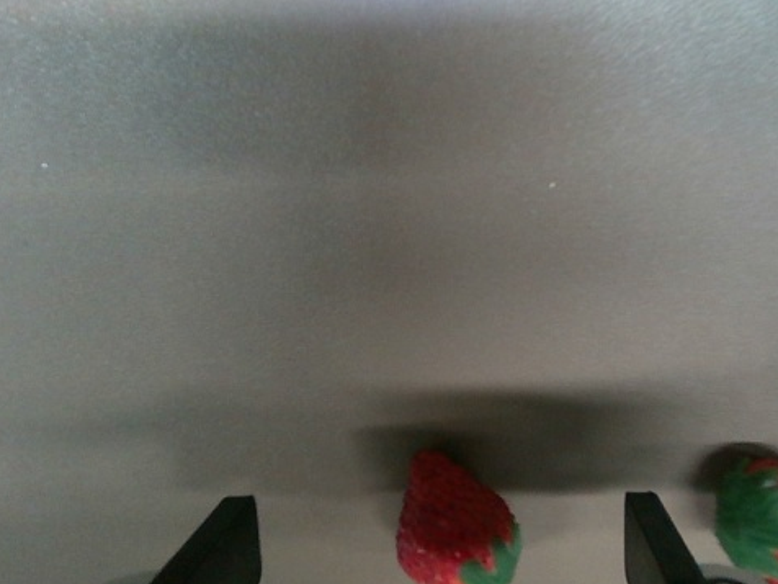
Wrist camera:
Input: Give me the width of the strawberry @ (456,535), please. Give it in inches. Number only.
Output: 1.3
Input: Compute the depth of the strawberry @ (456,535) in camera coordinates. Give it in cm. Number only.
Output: 15.2
